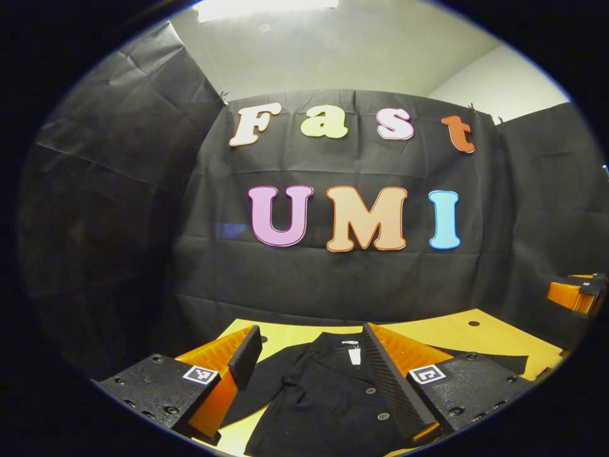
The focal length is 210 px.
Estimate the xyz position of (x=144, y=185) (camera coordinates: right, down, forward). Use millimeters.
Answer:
(-619, -191, 579)

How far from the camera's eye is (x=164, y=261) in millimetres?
793

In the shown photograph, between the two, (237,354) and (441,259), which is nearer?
(237,354)

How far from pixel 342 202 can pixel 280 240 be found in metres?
0.330

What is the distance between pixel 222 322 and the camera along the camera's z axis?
0.869 meters

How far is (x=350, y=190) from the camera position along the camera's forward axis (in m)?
0.839

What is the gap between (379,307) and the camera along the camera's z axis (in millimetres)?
777

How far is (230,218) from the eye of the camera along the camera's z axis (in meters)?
0.935

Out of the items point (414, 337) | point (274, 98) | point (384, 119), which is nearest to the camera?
point (414, 337)

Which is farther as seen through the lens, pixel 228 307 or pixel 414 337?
pixel 228 307

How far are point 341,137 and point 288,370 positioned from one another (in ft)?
3.474

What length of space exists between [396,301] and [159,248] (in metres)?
1.097

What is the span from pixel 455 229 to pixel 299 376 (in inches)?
34.52

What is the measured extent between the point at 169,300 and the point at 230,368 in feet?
3.450

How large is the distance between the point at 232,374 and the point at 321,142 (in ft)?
3.315

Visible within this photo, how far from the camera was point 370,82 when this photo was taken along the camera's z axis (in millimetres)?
854

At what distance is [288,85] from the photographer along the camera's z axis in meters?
0.969

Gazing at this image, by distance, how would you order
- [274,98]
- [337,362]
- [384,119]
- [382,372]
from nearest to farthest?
[382,372]
[337,362]
[384,119]
[274,98]

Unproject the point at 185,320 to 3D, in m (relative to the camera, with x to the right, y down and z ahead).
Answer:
(-0.665, 0.568, 0.861)

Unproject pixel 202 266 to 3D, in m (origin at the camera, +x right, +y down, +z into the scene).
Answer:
(-0.517, 0.213, 0.903)

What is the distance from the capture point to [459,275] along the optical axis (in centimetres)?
69.0

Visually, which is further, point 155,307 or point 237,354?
point 155,307

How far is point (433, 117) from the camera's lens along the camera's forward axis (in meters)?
0.774
